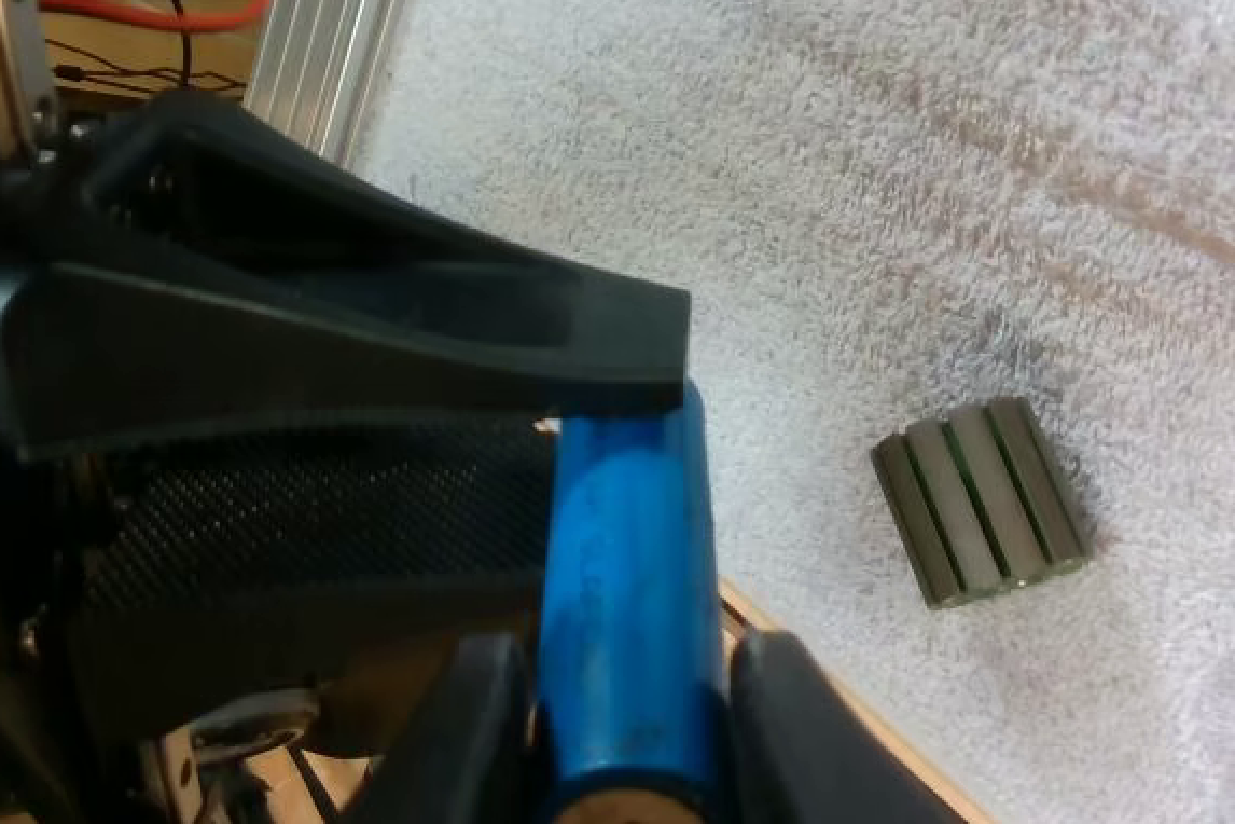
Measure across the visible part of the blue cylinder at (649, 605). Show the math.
Actual size: about 1.6 cm
Edges: (544, 605), (718, 605)
Size in pixels = 718 - 544 = 174 px
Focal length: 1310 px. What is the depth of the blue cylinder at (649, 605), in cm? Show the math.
Distance = focal length * actual size / size in pixels = 1310 * 1.6 / 174 = 12.0 cm
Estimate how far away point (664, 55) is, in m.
0.42
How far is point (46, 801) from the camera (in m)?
0.17
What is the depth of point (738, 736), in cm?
9.6
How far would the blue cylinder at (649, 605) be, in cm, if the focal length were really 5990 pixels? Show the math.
Distance = focal length * actual size / size in pixels = 5990 * 1.6 / 174 = 55.1 cm
